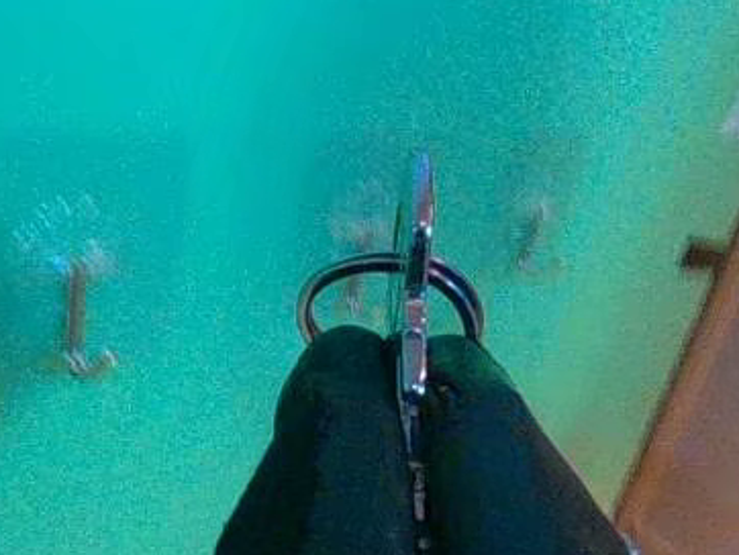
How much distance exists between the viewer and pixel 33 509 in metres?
0.18

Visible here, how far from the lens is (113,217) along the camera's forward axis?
0.17 m

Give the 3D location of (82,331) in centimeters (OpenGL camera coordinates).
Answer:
(-6.2, -1.2, -17.6)

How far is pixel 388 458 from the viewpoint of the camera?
71mm

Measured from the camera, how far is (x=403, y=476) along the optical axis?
0.07 metres

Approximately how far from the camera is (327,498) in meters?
0.07

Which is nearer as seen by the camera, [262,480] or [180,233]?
[262,480]

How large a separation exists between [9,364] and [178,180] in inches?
2.07

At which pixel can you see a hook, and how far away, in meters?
(76, 323), 0.174 meters

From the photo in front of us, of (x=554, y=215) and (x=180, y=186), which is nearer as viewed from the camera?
(x=180, y=186)

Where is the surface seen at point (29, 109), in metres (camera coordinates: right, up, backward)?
(-0.062, 0.030, -0.148)

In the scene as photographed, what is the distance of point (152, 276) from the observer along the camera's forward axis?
185 mm

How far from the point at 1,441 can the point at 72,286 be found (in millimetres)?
37

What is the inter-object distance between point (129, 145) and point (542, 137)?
16.7 centimetres

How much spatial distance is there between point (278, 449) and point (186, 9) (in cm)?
11.7

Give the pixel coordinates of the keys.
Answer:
(409,284)

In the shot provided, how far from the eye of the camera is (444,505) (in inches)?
2.63

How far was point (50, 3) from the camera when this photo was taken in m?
0.14
